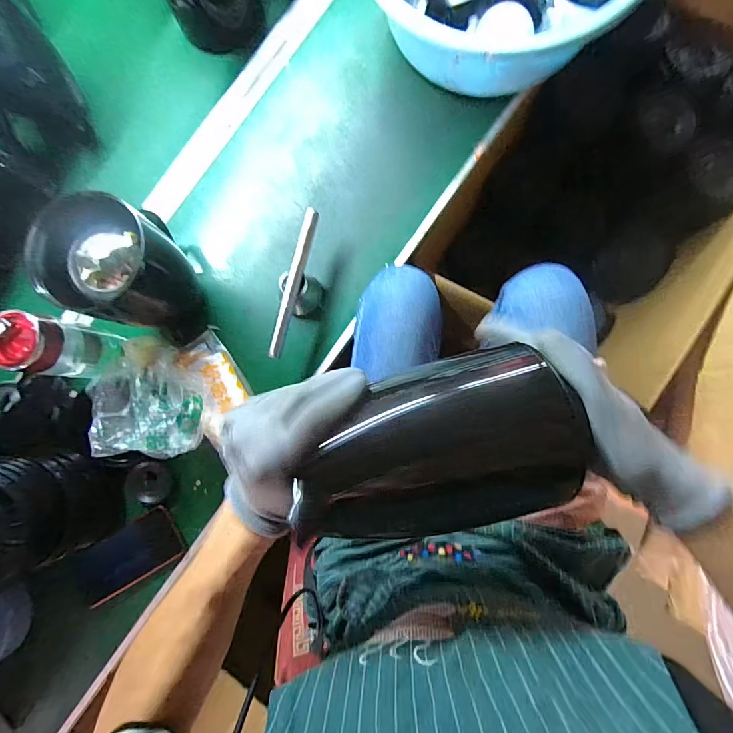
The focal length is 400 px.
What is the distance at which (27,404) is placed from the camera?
57.9 cm

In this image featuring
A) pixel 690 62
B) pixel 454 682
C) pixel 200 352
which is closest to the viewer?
pixel 454 682

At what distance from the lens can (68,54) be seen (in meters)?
0.603

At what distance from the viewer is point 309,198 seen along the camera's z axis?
607 mm

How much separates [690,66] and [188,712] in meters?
1.134

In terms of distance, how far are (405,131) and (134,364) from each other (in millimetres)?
511

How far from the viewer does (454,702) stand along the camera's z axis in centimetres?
22.9

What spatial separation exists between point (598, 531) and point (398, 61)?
699mm

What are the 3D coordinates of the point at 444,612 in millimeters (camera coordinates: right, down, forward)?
(67, 210, 343)

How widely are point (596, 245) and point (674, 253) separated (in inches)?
5.84

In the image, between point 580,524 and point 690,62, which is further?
point 690,62

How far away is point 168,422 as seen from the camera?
0.463 metres

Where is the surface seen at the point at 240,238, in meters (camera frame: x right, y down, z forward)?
(-0.189, -0.192, 0.604)

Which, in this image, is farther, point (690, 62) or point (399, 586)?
point (690, 62)

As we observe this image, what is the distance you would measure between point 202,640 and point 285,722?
0.098 m

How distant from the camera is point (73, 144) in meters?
0.642

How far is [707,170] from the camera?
0.703m

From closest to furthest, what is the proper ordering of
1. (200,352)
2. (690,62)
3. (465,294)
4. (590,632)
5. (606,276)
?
1. (590,632)
2. (200,352)
3. (465,294)
4. (690,62)
5. (606,276)

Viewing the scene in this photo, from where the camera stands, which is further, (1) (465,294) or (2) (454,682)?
(1) (465,294)

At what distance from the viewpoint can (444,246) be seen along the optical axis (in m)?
1.018

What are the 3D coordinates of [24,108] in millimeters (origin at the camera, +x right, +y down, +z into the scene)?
(-495, -373, 583)

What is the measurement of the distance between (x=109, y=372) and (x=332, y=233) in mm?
362

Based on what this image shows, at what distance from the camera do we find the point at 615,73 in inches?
29.00
